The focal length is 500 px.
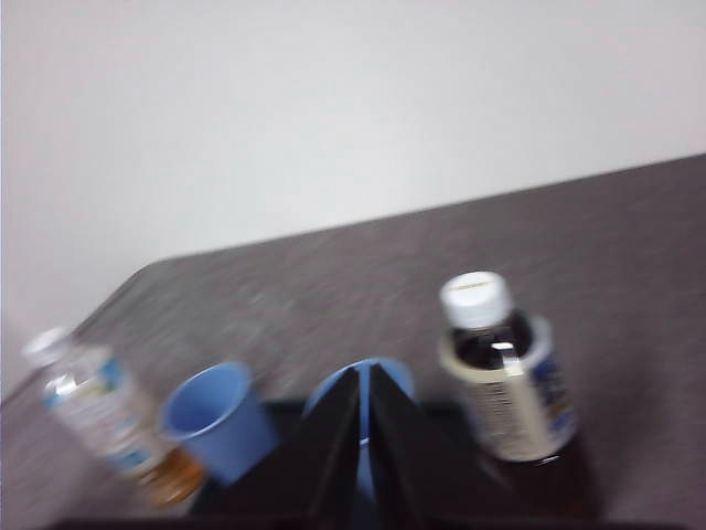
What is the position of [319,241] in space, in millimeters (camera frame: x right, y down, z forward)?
(-74, -39, 867)

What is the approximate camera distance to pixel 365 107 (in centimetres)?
75.1

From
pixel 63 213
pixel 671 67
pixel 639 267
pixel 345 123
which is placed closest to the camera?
pixel 639 267

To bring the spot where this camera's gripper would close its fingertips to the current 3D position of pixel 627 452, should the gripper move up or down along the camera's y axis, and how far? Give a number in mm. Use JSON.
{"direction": "down", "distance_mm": 112}

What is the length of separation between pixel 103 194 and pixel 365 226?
553mm

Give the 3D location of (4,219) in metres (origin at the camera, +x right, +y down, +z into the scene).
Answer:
(-0.809, -0.100, 1.130)

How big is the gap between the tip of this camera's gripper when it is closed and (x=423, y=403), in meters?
0.383

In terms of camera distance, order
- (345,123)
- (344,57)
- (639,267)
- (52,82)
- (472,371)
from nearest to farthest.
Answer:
1. (472,371)
2. (639,267)
3. (344,57)
4. (345,123)
5. (52,82)

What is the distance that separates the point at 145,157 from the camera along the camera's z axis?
916 millimetres

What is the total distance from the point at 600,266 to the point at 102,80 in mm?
823

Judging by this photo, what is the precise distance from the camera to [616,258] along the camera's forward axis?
0.552 metres

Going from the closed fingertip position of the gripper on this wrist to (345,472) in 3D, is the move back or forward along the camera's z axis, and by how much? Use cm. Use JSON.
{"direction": "back", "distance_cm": 2.9}

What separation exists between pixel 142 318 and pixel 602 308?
2.385ft

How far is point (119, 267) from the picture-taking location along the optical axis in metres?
1.123

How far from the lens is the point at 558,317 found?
20.21 inches

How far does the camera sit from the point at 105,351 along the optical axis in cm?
45.2

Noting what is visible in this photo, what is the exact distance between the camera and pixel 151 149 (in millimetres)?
902

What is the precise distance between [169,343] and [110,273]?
0.480 metres

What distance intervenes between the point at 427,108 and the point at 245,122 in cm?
30.2

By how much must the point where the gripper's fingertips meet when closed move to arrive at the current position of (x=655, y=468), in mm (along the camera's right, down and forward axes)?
(211, 118, 236)

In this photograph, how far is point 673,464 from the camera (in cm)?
35.7

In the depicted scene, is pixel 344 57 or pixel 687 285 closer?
pixel 687 285

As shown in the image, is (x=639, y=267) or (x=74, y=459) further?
(x=74, y=459)

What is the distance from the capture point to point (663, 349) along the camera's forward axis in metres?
0.436

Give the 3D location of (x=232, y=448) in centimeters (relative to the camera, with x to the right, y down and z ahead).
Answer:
(-11.1, 15.9, 42.9)

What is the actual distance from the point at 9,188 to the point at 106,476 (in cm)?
78.6

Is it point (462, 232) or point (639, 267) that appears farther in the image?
point (462, 232)
